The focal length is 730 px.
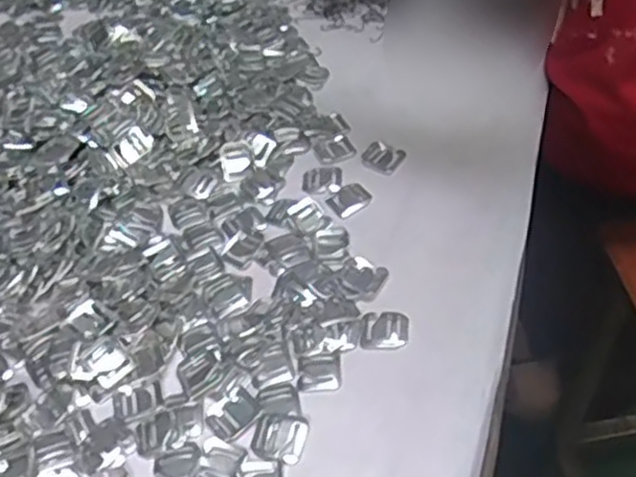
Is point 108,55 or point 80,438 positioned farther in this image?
point 108,55

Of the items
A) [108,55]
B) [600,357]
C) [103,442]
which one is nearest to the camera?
[103,442]

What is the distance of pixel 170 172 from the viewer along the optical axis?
66.7cm

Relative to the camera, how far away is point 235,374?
525 mm

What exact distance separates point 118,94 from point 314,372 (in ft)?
1.17

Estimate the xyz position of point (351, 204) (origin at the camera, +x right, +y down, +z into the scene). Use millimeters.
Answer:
(29, -29, 627)

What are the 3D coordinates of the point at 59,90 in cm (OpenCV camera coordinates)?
(-25.0, -14.4, 72.3)

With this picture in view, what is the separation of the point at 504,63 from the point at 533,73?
0.03 metres

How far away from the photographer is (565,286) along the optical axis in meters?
1.01

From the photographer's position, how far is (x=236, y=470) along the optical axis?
0.47 meters

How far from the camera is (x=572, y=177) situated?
30.64 inches

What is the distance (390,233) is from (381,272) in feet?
0.14

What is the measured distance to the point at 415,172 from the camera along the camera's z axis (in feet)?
2.10

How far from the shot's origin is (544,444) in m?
1.11

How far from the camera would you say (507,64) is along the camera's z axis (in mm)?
724

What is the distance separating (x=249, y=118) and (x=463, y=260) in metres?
0.25

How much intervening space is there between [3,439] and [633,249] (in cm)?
59.8

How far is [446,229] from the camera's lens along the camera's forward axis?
1.925 ft

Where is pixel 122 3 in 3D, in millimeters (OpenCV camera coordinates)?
(-232, -280, 881)

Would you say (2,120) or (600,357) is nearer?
(2,120)

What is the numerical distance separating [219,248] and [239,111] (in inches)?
5.97

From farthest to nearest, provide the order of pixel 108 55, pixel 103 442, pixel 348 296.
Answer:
pixel 108 55 > pixel 348 296 > pixel 103 442
